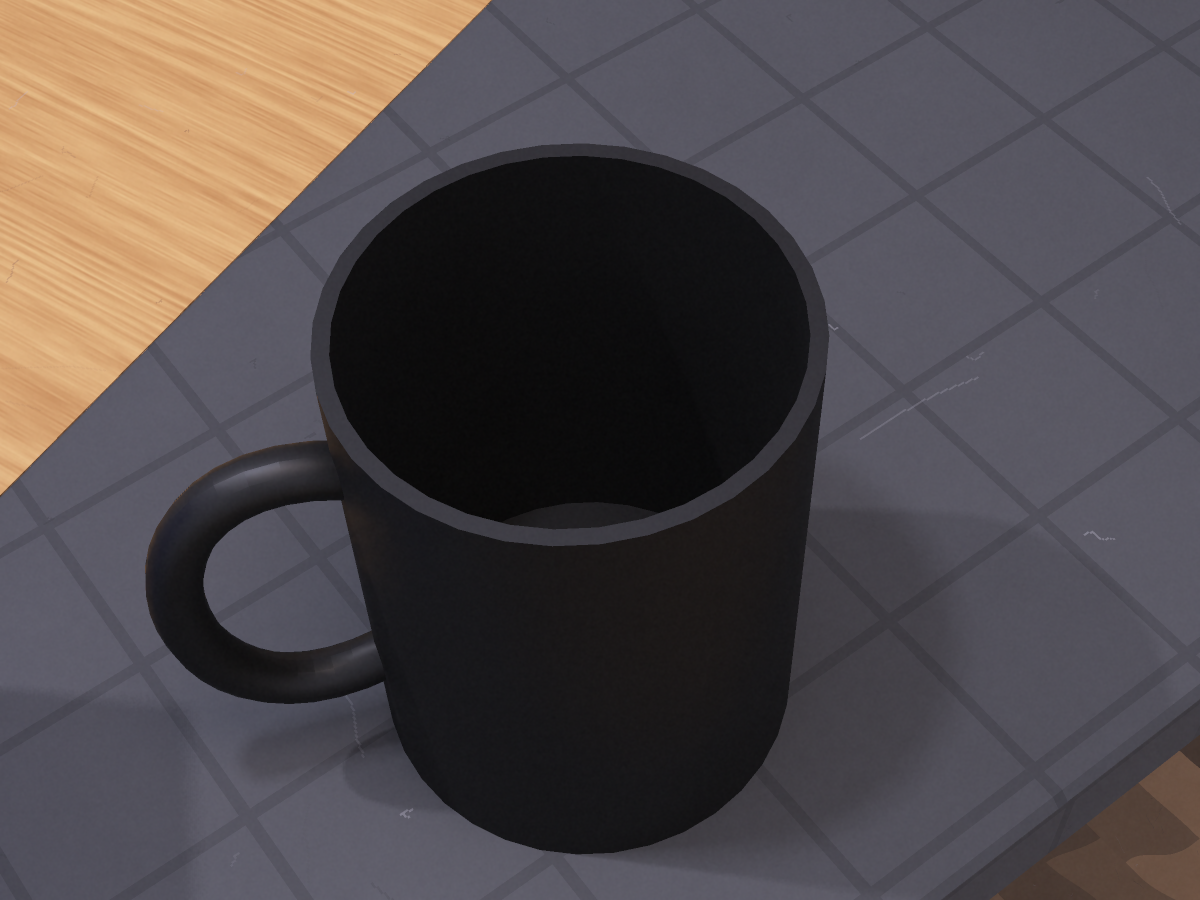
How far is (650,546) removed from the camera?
0.941ft

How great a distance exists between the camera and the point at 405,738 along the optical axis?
0.377 metres

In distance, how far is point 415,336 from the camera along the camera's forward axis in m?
0.348

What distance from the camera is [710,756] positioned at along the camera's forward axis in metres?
0.354

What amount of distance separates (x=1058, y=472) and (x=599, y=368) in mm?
113

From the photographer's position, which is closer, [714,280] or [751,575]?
[751,575]

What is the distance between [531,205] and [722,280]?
36 millimetres

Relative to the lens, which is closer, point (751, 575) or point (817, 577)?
point (751, 575)

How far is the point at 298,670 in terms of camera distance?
0.361m

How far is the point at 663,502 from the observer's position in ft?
1.343

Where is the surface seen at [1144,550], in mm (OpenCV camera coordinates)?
(116, 21, 410)

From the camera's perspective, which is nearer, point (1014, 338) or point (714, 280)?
point (714, 280)

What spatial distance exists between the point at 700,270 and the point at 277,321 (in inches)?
5.69

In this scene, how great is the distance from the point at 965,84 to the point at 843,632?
0.552 feet

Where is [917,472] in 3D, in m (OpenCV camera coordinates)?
(0.070, 0.005, 0.423)

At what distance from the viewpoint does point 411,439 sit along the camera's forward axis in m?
0.367

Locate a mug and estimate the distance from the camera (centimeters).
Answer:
(549, 412), 38.8 centimeters

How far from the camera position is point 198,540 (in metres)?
0.314
